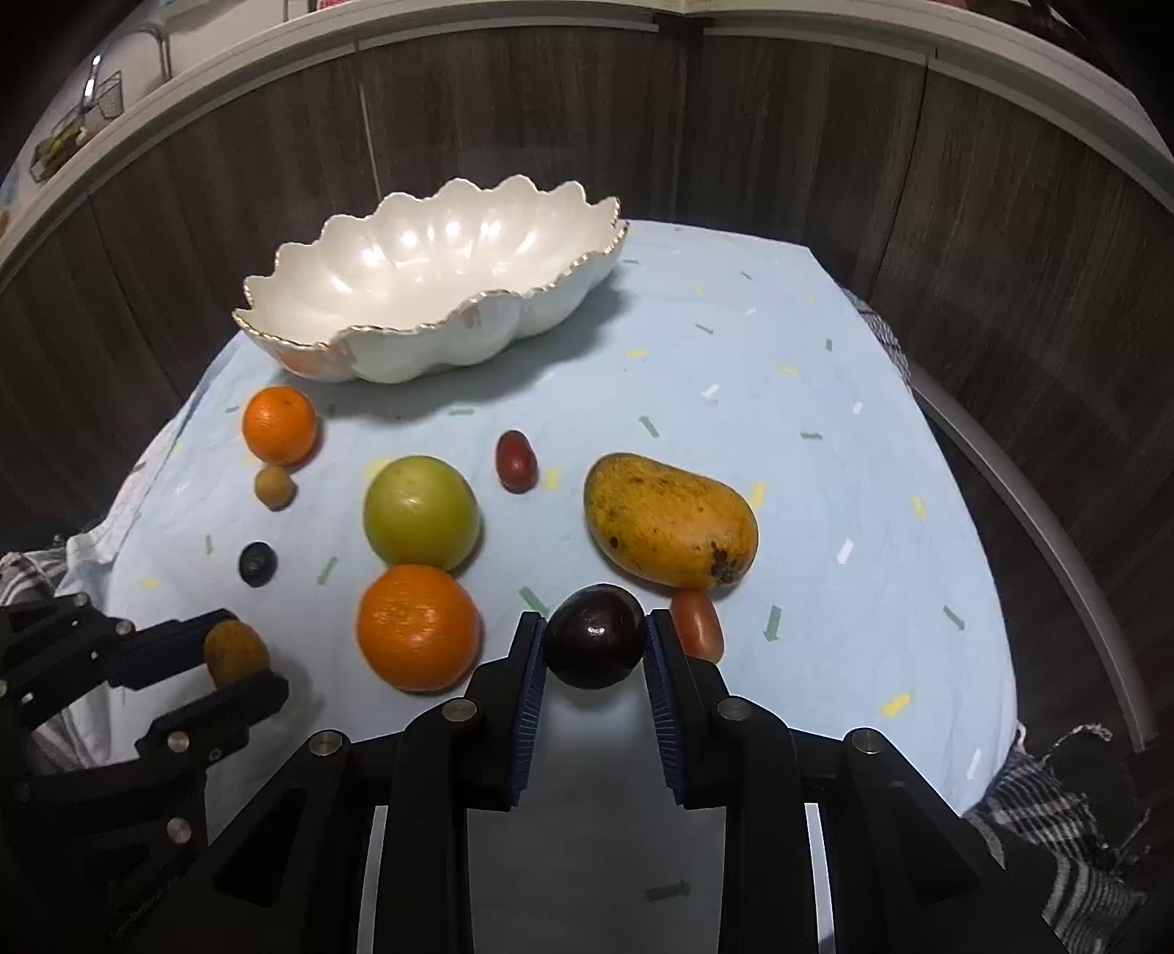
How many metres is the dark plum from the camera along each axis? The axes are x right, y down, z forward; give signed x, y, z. 0.000, 0.031, 0.106
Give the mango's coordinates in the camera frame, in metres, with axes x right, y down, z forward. 0.027, 0.005, 0.157
